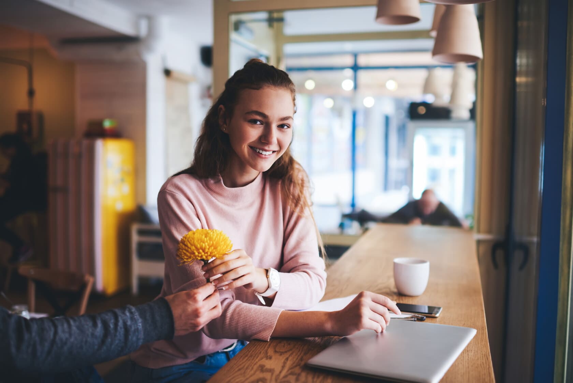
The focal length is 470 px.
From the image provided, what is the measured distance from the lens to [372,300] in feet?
3.54

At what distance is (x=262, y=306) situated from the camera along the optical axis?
3.82 ft

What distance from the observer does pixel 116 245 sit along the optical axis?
5133mm

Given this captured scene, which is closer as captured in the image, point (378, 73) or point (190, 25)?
point (190, 25)

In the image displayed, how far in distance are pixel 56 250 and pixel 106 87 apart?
1907 mm

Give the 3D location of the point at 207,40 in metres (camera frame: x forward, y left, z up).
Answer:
(6.20, 1.03, 1.98)

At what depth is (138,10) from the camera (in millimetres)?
4836

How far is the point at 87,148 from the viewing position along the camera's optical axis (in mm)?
4805

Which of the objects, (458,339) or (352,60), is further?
(352,60)

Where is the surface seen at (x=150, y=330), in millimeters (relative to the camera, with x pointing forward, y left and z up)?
(898, 257, -264)

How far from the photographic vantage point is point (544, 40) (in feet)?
5.61

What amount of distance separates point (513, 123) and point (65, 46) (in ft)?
15.5

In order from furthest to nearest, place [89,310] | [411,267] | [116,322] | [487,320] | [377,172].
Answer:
[377,172], [89,310], [487,320], [411,267], [116,322]

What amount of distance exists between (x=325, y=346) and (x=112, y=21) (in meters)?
4.50

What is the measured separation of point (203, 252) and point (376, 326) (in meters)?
0.40

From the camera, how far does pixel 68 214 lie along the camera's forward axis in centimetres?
493

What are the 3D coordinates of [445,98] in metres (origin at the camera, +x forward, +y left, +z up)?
(5.23, -1.76, 1.02)

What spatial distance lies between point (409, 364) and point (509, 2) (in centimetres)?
256

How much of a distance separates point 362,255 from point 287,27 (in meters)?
1.78

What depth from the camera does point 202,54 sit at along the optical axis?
6371 millimetres

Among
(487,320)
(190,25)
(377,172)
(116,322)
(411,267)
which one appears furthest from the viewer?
(377,172)

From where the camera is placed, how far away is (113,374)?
3.16m

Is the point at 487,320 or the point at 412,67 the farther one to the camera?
the point at 412,67
